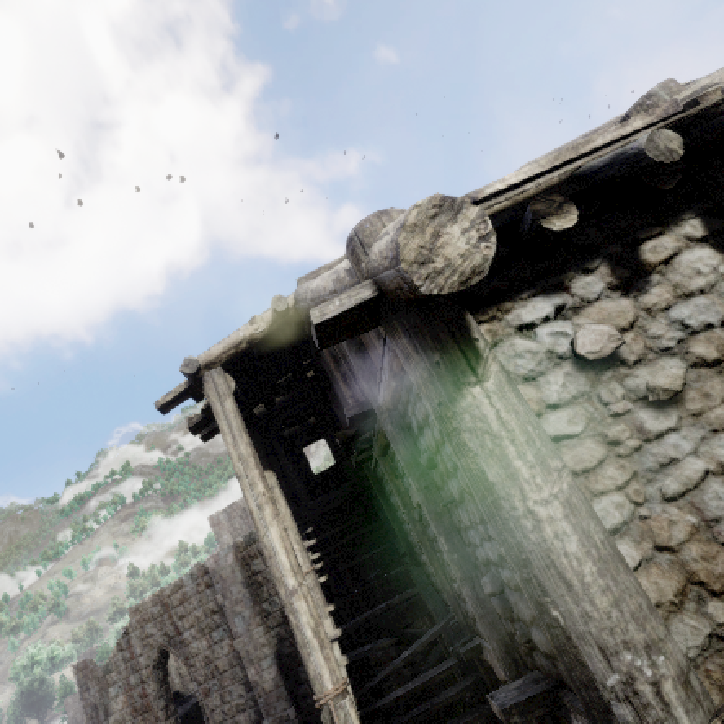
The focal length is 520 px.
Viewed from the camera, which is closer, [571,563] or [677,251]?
[571,563]

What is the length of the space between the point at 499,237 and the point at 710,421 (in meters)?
1.73

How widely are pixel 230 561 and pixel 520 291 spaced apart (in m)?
18.5

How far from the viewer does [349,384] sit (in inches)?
330

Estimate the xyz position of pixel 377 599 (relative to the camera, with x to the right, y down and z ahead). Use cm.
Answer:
(30, 520, 1171)

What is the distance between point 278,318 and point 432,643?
962 centimetres

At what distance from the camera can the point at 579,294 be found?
12.1 feet

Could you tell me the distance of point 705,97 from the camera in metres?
3.59

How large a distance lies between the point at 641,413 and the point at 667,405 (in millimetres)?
175

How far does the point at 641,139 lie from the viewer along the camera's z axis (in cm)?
337

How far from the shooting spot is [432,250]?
289cm

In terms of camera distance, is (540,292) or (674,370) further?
(540,292)

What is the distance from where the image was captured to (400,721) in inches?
283

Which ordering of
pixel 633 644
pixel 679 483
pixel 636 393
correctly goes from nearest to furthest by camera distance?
pixel 633 644 → pixel 679 483 → pixel 636 393

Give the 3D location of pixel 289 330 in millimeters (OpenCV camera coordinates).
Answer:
(-1394, -608, 9737)

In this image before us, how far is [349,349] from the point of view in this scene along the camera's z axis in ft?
20.3

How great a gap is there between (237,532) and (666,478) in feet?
142

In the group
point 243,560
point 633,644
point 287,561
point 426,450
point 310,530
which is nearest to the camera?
point 633,644

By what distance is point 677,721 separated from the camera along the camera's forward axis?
256 centimetres

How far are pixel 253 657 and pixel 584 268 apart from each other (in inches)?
753

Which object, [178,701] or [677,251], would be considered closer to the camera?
[677,251]

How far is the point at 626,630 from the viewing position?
8.90ft

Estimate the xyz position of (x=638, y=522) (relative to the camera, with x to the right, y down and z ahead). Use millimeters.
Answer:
(1520, 886, 3049)
